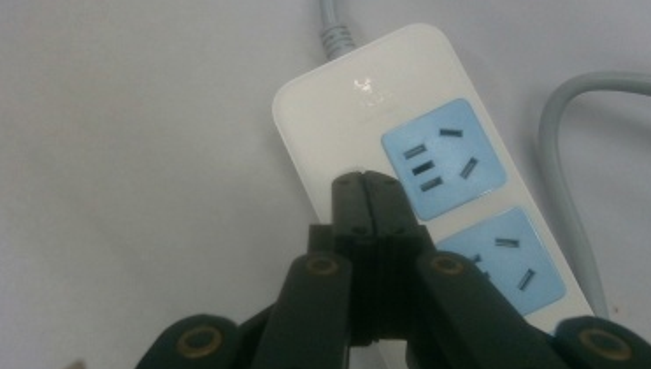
Q: For this image, determine the depth of the point at column 515, row 48. Reply in plain English.
A: I'd say 163 millimeters.
Q: I want to know how far the point at column 515, row 48 is from the point at column 271, row 201. Reply in plain English.
A: That's roughly 125 millimeters.
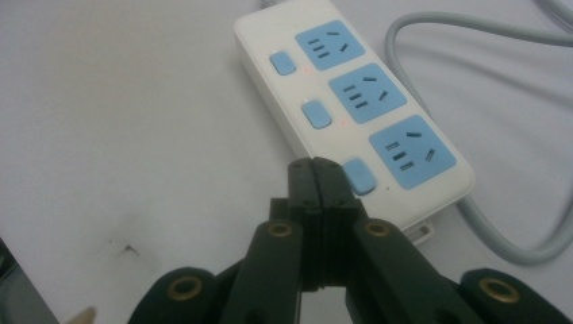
Q: For this image, determine the depth of the point at column 131, row 134. Reply in plain English.
A: I'd say 192 millimeters.
Q: I want to know how far the point at column 133, row 141 is from the point at column 475, row 39. Reply in plain English.
A: That's roughly 259 millimeters.
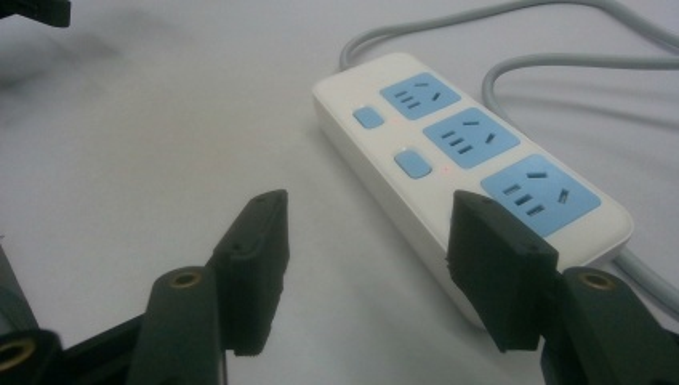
Q: For this image, determine the depth of the point at column 460, row 337. Reply in plain English.
A: I'd say 139 millimeters.
Q: I want to know how far the point at column 95, row 241 is from the point at column 31, row 34. Reply in plain English.
A: That's roughly 349 millimeters.
